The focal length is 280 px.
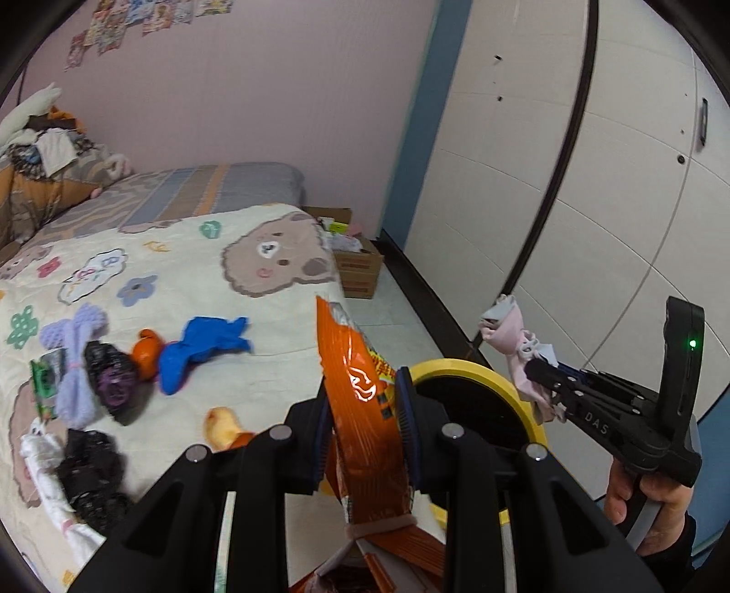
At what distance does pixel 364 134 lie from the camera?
1435 millimetres

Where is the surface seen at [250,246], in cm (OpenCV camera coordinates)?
(-19.7, -10.9, 44.5)

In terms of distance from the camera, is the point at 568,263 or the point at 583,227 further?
the point at 568,263

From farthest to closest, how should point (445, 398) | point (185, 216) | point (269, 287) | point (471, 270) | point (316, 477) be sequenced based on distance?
point (471, 270), point (185, 216), point (445, 398), point (269, 287), point (316, 477)

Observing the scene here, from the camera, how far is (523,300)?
81.5 cm

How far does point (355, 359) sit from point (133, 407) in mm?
262

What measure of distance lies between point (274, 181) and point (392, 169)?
87.0 centimetres

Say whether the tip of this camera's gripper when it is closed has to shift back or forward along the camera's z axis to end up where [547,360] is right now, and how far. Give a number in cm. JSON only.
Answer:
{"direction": "forward", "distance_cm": 6.8}

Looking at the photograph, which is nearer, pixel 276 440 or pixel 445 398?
pixel 276 440

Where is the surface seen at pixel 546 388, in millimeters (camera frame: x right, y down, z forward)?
(152, 66, 194)

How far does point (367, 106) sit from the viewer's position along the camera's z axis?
131.6 cm

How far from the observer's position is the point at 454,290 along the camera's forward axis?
1.16 metres

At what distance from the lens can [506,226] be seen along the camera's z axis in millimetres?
859

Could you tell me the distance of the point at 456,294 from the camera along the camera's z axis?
3.797 feet

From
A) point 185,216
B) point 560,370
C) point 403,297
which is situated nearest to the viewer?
point 560,370

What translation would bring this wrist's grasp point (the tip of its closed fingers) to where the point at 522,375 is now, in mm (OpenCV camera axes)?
(136, 21, 80)

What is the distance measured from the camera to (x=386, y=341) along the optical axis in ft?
4.16

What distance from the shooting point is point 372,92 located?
4.144 feet

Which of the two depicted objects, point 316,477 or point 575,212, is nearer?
point 316,477

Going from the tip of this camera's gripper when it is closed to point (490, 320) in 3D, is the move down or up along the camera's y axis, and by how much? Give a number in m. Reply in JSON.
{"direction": "up", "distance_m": 0.026}

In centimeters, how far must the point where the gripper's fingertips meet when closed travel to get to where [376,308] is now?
132.1

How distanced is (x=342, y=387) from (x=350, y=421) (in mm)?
13

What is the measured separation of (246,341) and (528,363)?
286 mm

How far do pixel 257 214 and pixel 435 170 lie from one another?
3.254 feet

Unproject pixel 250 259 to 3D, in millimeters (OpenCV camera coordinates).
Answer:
(-185, -82, 420)

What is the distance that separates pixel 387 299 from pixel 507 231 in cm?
80.5

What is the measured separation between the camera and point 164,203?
2.528ft
